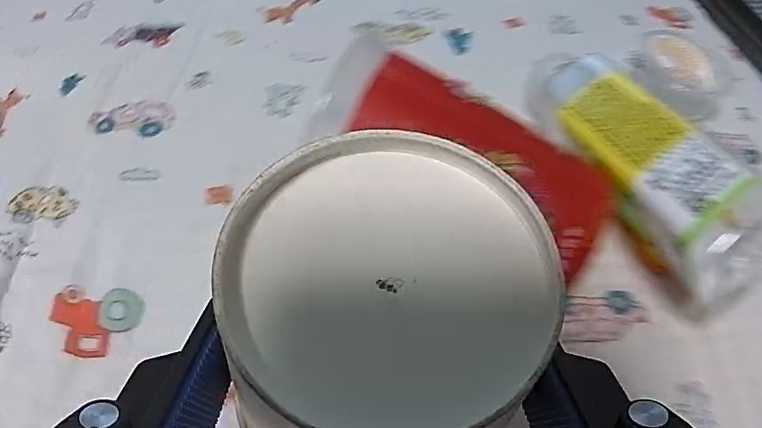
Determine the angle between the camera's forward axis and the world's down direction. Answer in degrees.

38

